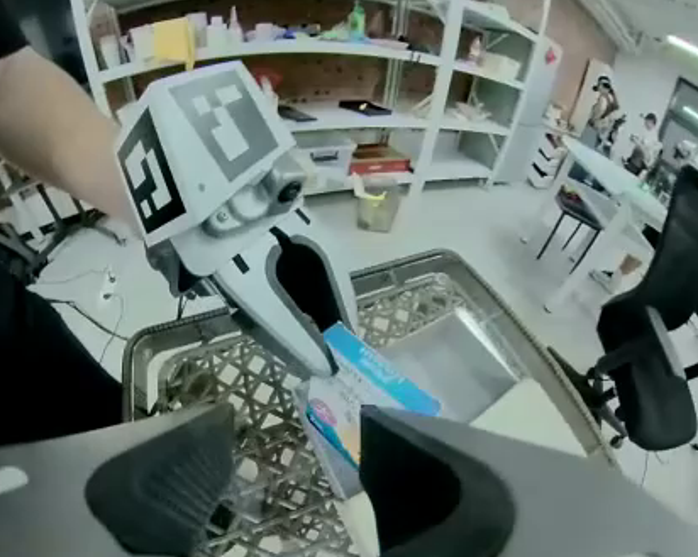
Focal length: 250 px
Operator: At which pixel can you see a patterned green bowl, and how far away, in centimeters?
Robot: This image doesn't seem to have a patterned green bowl in it.
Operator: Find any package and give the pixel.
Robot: (368, 381)
